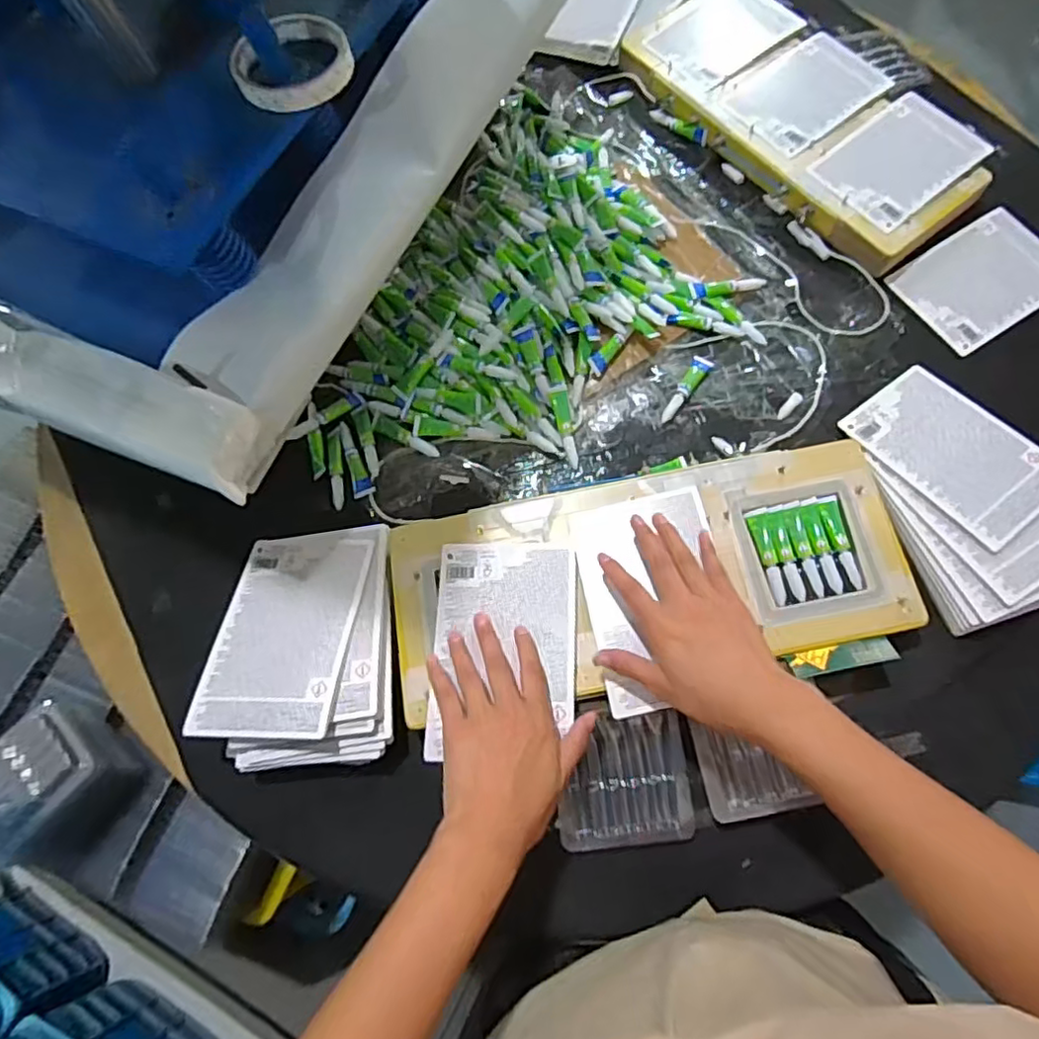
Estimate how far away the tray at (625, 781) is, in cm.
50.2
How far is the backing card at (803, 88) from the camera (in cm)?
72.6
